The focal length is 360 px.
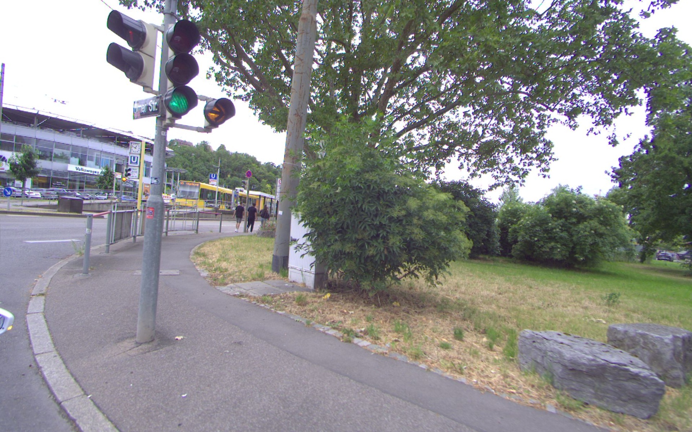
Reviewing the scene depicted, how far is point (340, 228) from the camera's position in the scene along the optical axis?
501 cm

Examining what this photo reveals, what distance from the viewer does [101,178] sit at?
52.1 metres

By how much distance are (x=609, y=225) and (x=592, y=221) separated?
1667 mm

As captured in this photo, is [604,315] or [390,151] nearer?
[390,151]

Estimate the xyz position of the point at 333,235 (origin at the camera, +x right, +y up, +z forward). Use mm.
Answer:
(-203, -144, 5314)

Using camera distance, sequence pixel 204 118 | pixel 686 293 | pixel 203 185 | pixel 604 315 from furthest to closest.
pixel 203 185, pixel 686 293, pixel 604 315, pixel 204 118

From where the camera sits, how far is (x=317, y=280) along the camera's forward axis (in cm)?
610

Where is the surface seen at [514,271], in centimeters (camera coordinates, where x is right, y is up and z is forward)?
(672, -177, 1433)

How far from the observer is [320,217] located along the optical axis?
5225 millimetres

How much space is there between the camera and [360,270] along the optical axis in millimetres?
5118

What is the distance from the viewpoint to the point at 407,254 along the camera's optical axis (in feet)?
17.2

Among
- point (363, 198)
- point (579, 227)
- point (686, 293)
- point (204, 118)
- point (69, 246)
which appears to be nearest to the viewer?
point (204, 118)

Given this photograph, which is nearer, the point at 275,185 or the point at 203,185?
the point at 275,185

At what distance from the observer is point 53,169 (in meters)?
58.4

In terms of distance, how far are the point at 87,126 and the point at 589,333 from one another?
7697cm

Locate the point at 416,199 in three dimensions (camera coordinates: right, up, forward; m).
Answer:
(1.01, 0.37, 5.20)

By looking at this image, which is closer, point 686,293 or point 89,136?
point 686,293

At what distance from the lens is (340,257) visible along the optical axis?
206 inches

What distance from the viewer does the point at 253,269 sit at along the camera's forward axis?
24.8 feet

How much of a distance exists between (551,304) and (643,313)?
77.0 inches

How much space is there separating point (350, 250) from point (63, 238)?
33.4ft

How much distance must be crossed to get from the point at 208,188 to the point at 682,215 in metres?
39.4

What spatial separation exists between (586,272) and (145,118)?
65.3 feet
